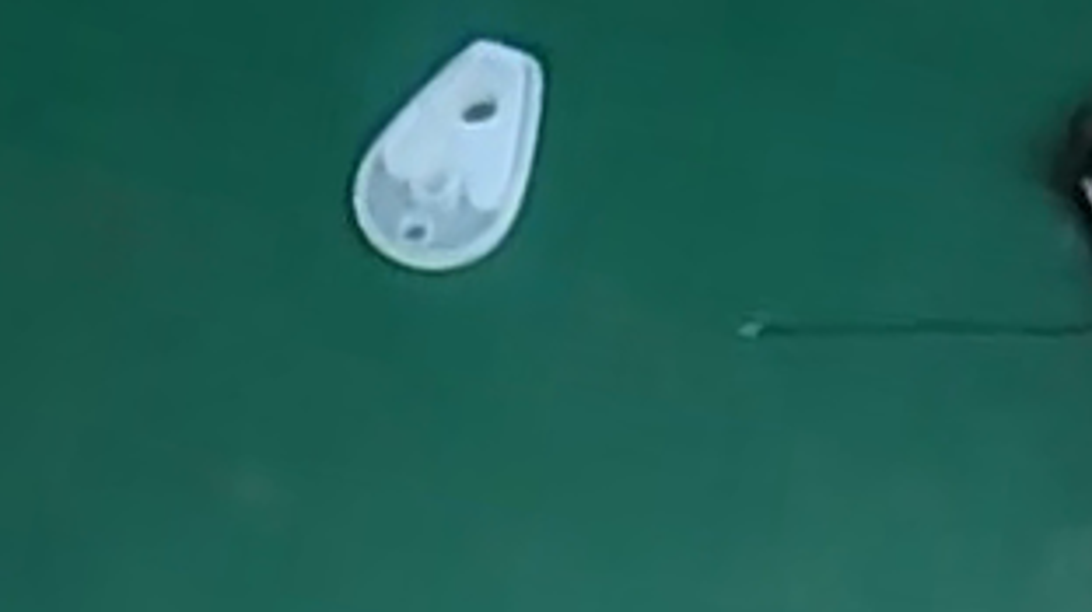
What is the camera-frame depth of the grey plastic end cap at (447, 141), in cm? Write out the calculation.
Edge pixels: (540, 61), (380, 257)
True span parallel to the image plane ≈ 3.6 cm
Span in pixels = sqrt((540 - 380)^2 + (257 - 61)^2) = 253 px
Focal length ≈ 2300 px
Distance = focal length * true span / span in pixels = 2300 * 3.6 / 253 = 32.7 cm
